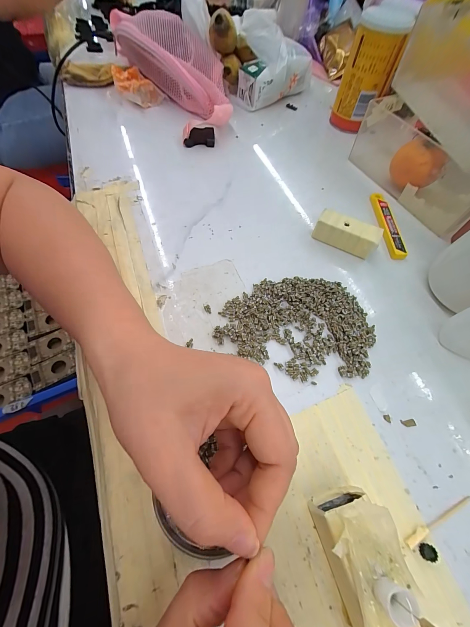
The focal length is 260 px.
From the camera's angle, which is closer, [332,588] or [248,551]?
[248,551]

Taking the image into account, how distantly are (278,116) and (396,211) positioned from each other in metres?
0.276

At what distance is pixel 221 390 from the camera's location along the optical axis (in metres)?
0.124

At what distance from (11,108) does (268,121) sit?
68.4 cm

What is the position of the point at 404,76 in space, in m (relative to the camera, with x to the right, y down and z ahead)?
(0.215, -0.300, 0.329)

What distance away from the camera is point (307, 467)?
19.1 cm

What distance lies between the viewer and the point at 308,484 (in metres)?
0.186

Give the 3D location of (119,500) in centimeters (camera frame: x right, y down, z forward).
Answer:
(-7.6, 12.4, 17.8)

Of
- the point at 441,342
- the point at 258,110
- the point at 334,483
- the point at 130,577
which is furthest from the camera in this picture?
the point at 258,110

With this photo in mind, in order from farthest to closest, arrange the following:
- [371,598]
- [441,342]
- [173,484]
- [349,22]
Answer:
1. [349,22]
2. [441,342]
3. [371,598]
4. [173,484]

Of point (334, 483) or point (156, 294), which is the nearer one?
point (334, 483)

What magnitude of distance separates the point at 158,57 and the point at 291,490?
56.5 cm

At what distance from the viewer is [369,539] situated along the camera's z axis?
0.146 meters

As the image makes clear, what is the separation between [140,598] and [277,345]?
7.17 inches

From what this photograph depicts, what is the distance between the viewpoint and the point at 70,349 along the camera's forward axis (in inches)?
19.93

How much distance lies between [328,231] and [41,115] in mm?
813

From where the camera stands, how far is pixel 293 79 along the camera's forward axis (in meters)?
0.426

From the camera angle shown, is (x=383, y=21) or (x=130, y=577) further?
(x=383, y=21)

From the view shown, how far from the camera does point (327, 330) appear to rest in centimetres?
24.2

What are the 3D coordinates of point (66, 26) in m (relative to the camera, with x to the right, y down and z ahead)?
(-0.365, -0.621, 0.569)

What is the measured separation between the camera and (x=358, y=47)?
33.8 cm

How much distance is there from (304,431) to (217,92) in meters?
0.449

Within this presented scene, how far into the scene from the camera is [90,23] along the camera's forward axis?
1.838ft
